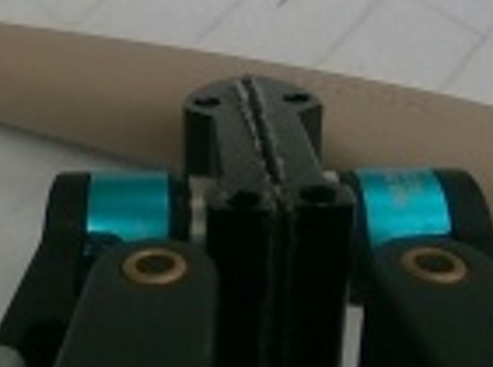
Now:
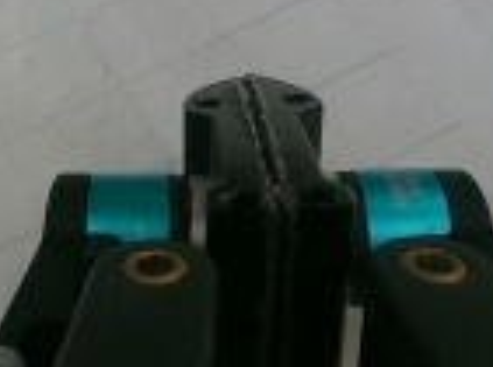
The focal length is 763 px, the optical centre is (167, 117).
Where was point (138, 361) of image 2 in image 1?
on the gripper
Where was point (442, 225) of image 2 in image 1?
on the gripper
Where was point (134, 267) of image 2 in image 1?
on the gripper
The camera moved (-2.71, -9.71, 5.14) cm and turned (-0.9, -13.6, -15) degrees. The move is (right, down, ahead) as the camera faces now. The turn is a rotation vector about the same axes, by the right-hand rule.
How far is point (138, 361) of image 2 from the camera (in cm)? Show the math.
Same point in image 1: it moves with the camera, so can't triangulate
Depth ≈ 5.4 cm
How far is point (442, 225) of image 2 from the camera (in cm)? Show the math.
Same point in image 1: it moves with the camera, so can't triangulate
Depth ≈ 7.2 cm
